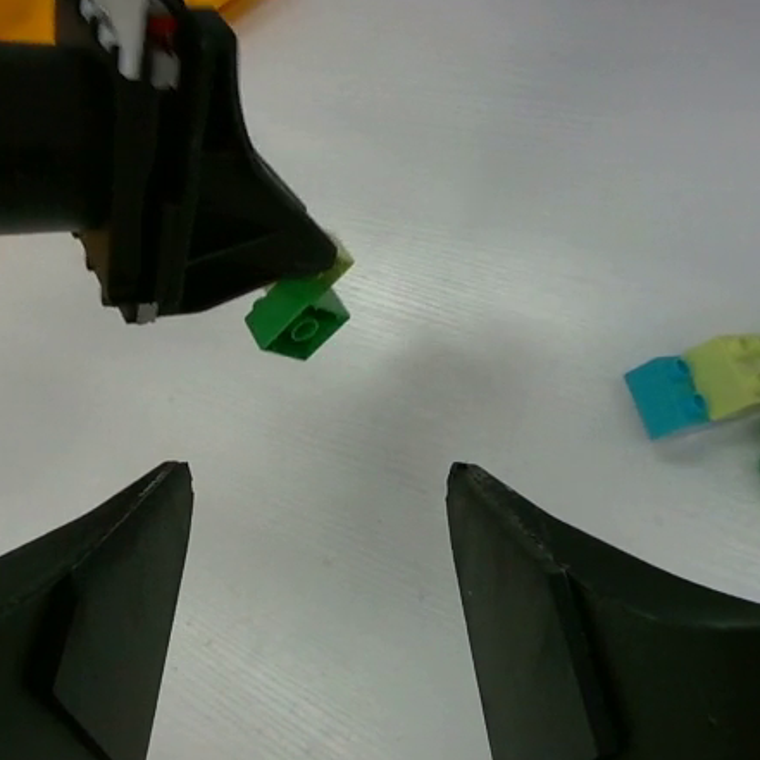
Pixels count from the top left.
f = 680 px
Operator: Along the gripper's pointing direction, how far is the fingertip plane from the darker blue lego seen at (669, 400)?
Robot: 99 millimetres
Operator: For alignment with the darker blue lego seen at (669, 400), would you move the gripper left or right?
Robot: Right
